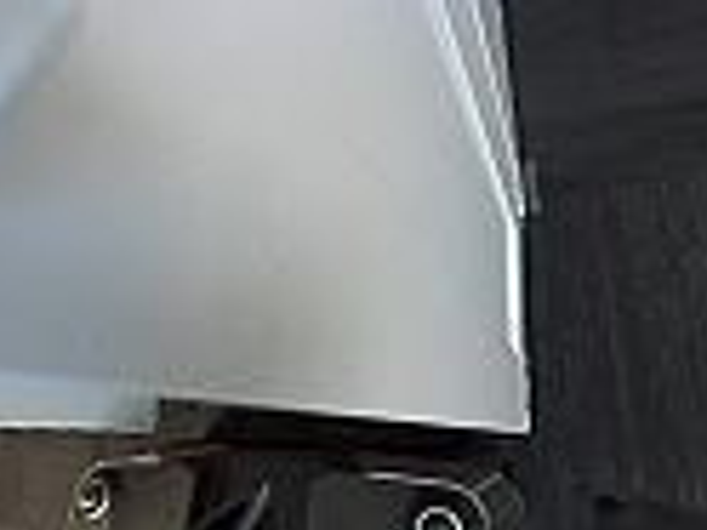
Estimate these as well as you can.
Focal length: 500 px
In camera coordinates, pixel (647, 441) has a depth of 753 mm.
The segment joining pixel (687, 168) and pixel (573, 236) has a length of 209 mm.
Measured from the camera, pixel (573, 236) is 873 mm away.
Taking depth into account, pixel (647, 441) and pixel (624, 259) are 289 mm apart.
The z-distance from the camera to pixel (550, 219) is 897 mm.
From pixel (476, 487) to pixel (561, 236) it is 480 mm.
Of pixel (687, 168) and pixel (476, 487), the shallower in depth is pixel (476, 487).
